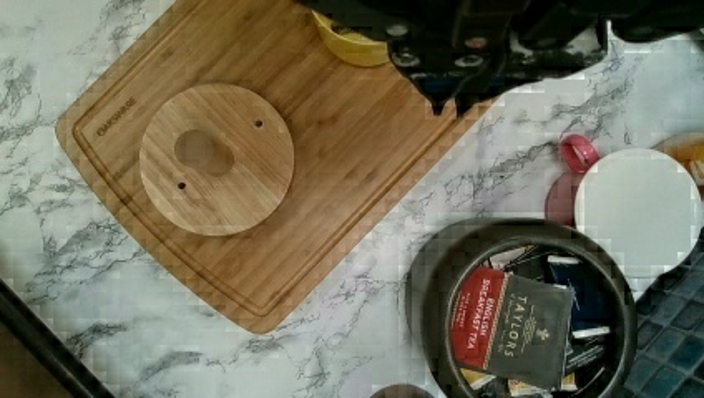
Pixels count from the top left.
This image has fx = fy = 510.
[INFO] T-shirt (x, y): not visible
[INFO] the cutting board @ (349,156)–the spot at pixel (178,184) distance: 0.16m
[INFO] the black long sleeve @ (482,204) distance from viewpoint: not in this picture
